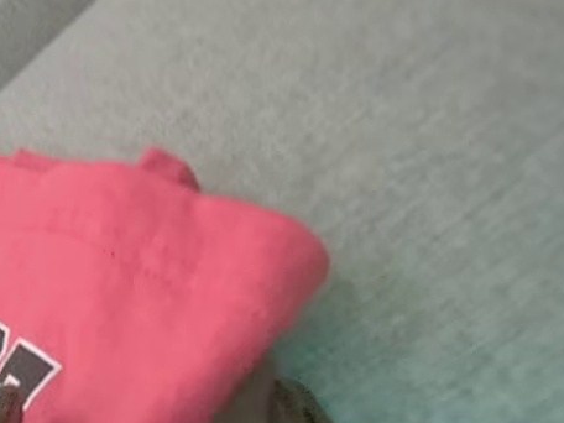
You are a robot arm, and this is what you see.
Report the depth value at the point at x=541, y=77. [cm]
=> about 13.1cm
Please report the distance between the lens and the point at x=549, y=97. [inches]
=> about 5.0in
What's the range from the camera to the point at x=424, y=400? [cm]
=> about 9.9cm
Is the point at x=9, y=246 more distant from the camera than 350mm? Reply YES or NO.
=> NO
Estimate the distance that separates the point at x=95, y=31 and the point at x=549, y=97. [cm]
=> about 16.4cm
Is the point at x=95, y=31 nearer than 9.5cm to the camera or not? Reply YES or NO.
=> NO
